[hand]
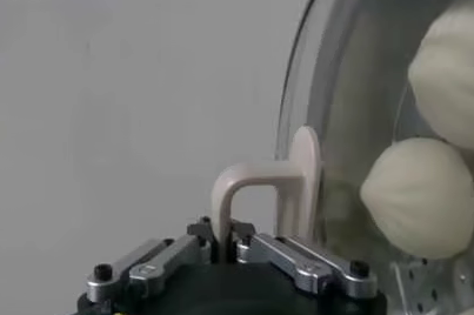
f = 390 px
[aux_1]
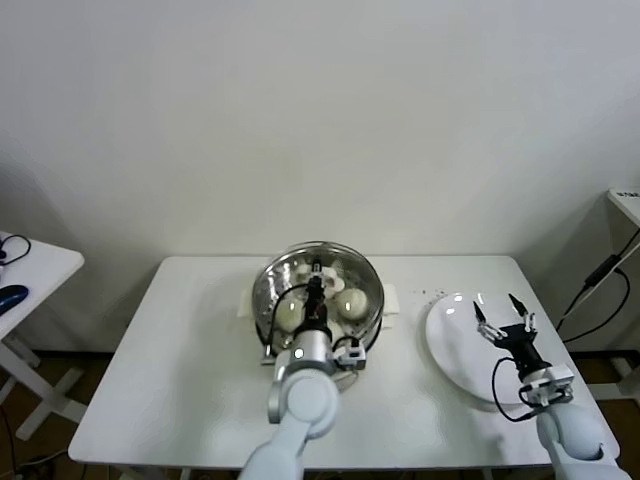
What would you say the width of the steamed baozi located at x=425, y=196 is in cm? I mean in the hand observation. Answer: Just about 6.2 centimetres.
